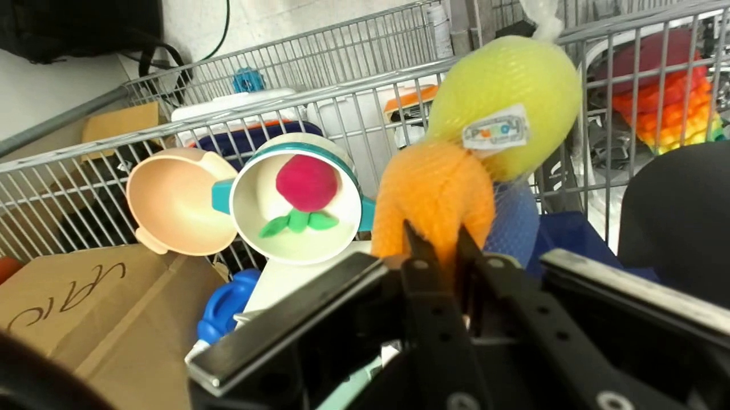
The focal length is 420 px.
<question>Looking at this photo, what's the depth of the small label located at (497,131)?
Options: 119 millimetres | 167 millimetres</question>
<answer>167 millimetres</answer>
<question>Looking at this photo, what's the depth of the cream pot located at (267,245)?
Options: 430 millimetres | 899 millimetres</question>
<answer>430 millimetres</answer>
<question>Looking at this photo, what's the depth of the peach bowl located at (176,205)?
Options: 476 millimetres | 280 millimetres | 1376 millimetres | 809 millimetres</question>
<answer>476 millimetres</answer>
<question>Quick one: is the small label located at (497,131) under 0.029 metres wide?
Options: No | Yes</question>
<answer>Yes</answer>
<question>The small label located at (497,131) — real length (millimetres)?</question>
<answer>26 millimetres</answer>
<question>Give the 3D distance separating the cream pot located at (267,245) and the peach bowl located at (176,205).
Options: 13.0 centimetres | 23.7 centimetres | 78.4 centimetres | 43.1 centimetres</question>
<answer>13.0 centimetres</answer>
